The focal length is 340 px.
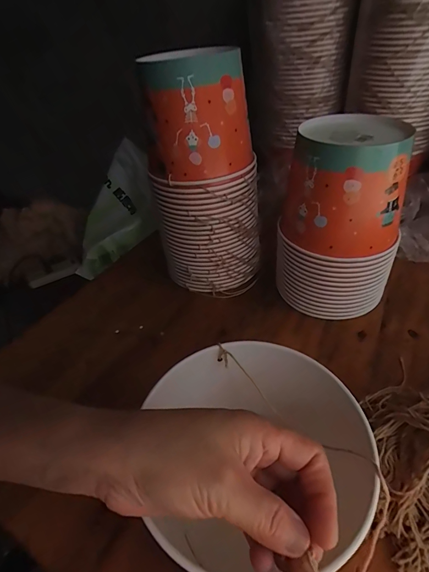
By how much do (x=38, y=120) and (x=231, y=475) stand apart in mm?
953

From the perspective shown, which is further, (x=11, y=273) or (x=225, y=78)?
(x=11, y=273)

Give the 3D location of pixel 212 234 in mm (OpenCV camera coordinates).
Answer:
(-3, -73, 478)

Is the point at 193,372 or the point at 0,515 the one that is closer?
the point at 193,372

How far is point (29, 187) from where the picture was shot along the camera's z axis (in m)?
1.327

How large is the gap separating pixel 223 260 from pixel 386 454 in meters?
0.316

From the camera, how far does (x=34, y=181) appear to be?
1247 millimetres

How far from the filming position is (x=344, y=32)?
51.6cm

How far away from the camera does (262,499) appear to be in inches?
6.50

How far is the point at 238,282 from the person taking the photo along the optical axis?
0.557m

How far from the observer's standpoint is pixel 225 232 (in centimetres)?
48.1

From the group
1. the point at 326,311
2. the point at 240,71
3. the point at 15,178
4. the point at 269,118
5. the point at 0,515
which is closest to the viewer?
the point at 0,515

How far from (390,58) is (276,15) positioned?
181mm

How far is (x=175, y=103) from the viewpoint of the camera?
1.227ft

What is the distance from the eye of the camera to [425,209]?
0.559 m

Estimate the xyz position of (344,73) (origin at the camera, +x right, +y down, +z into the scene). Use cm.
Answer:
(21.8, -35.6, 56.7)

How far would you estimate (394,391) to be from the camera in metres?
0.350

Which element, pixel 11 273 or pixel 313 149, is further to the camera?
pixel 11 273

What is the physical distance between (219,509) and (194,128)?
0.367m

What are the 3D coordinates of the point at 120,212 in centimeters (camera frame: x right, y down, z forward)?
(-26.2, -20.6, 94.2)

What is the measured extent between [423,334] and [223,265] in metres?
0.289

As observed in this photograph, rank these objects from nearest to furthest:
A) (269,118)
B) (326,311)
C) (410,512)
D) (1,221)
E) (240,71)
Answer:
(410,512) → (240,71) → (326,311) → (269,118) → (1,221)

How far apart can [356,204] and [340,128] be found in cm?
9.8
